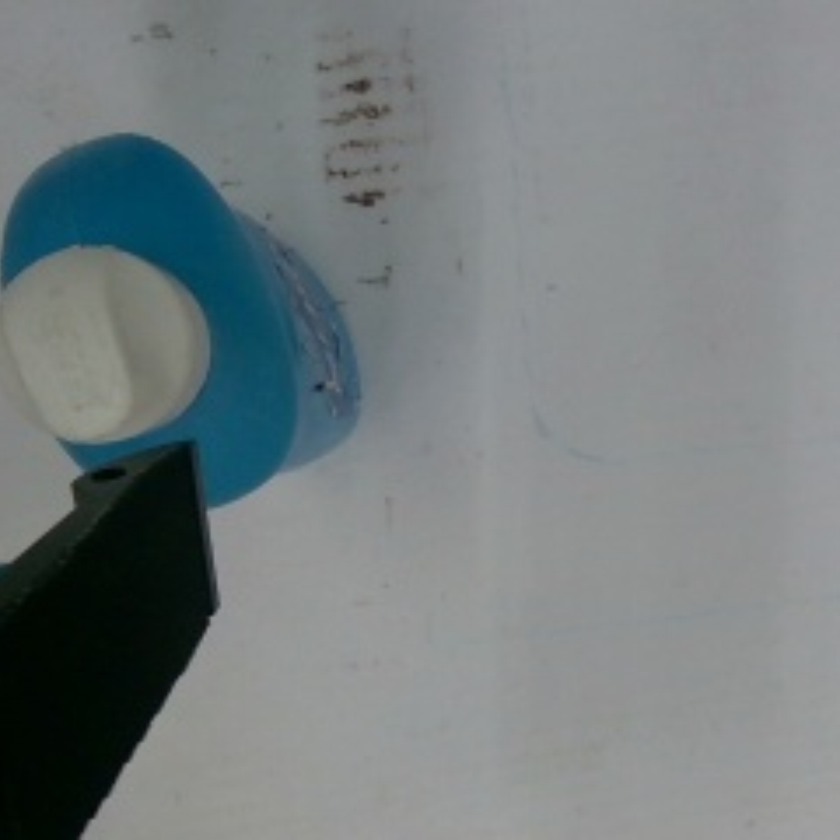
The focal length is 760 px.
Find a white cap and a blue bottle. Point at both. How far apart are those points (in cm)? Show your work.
White cap: at (99, 323), depth ≈ 11.9 cm
Blue bottle: at (169, 337), depth ≈ 12.9 cm
Offset across the image ≈ 0.7 cm
Depth offset = 12.9 - 11.9 = 1.0 cm
Distance = √(offset across the image² + depth offset²) = √(0.7² + 1.0²) = 1.2 cm
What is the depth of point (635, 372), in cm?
32.5
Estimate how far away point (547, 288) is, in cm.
32.0
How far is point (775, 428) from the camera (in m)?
0.33
